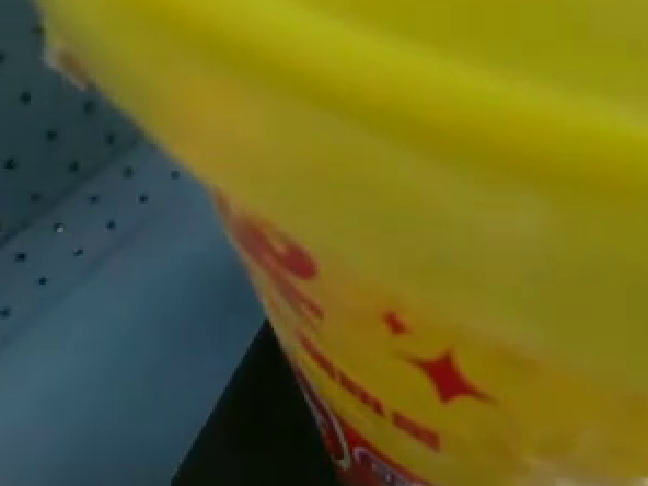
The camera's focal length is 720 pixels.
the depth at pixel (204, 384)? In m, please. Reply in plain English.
Measured from the camera, pixel (204, 384) is 0.395 metres away.
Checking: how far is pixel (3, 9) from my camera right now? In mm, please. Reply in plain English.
The camera sees pixel (3, 9) at a depth of 360 millimetres.
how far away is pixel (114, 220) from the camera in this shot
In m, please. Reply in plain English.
From where the picture was taken, pixel (114, 220) is about 0.461 metres away.
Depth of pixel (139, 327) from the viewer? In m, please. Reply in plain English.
Relative to the camera, pixel (139, 327) sits at a depth of 0.426 metres.
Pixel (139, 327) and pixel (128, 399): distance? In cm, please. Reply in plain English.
The segment joining pixel (139, 327) and pixel (128, 399) has a length of 4.4 centimetres.
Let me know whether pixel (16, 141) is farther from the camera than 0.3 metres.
Yes
